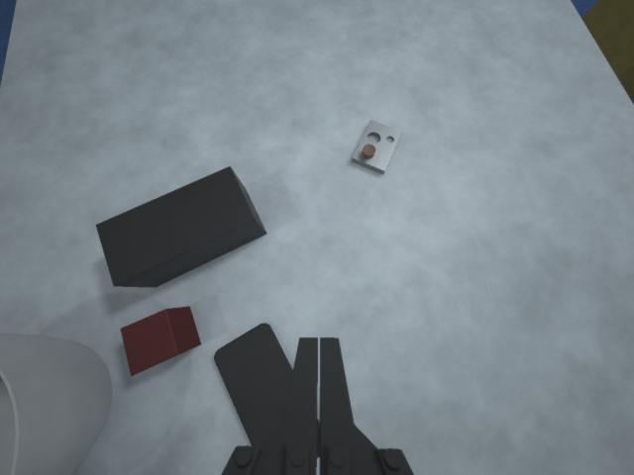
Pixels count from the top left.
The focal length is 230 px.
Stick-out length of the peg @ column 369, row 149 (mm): 9
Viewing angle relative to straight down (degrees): 14
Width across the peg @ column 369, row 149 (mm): 18
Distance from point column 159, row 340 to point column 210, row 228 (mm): 126
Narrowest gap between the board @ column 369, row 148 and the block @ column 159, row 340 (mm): 295
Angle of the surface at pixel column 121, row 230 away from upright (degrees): 90
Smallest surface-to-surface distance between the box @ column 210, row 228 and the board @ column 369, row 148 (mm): 156
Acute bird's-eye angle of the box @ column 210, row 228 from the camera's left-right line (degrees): 27
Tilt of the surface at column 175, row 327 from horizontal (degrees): 89
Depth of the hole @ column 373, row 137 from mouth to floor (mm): 6
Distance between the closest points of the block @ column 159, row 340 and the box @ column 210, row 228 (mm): 40
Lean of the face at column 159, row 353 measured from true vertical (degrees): 90
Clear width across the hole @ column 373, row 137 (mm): 20
